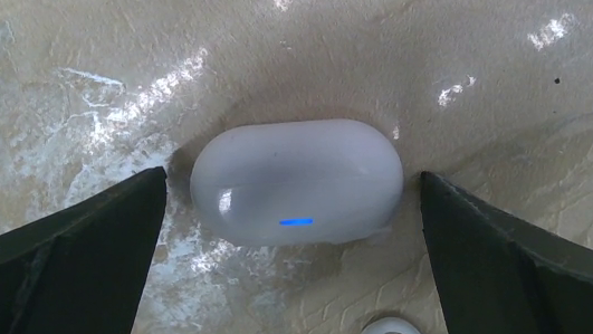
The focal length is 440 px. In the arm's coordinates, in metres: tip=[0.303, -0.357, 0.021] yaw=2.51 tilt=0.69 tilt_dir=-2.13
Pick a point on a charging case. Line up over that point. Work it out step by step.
Charging case: at (299, 181)
Spot straight below the gripper: (291, 178)
Gap right in the picture: about 0.004 m
Gap up in the picture: about 0.004 m
Picture right, in the arm's axes = (cos(yaw), sin(yaw)) = (cos(2.51), sin(2.51)) = (-0.807, 0.590)
Picture up, in the arm's axes = (-sin(yaw), cos(yaw)) = (-0.590, -0.807)
Move = gap right * picture right + gap up * picture up = 0.004 * (-0.807, 0.590) + 0.004 * (-0.590, -0.807) = (-0.006, -0.001) m
Goal = tip + move = (0.303, -0.357) + (-0.006, -0.001) = (0.297, -0.358) m
Distance to move = sqrt((-0.006)^2 + (-0.001)^2) = 0.006 m
Lined up to begin with (within 0.02 m)? 0.006 < 0.02, so yes
